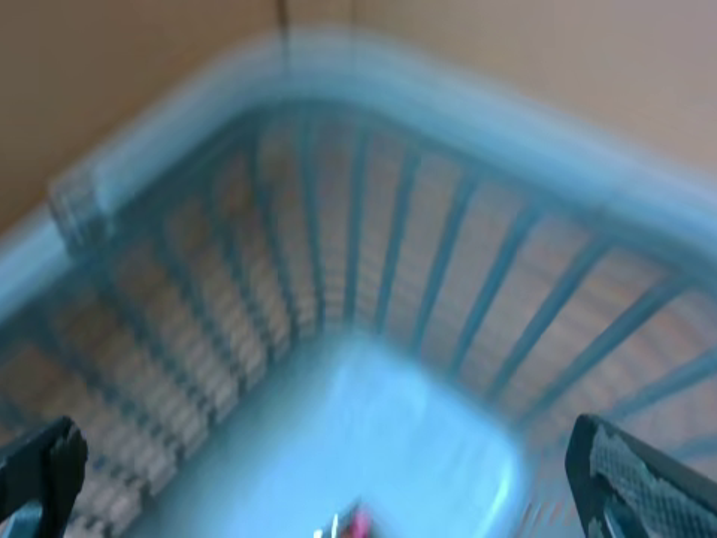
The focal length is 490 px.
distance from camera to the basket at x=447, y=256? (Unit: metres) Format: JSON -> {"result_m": 0.309}
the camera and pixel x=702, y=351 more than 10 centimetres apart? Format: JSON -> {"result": true}
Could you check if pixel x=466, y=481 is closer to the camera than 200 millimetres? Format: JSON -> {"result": false}
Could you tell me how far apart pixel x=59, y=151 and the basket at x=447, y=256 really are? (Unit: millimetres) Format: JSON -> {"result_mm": 296}
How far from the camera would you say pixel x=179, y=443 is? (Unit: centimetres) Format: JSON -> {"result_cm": 36.1}
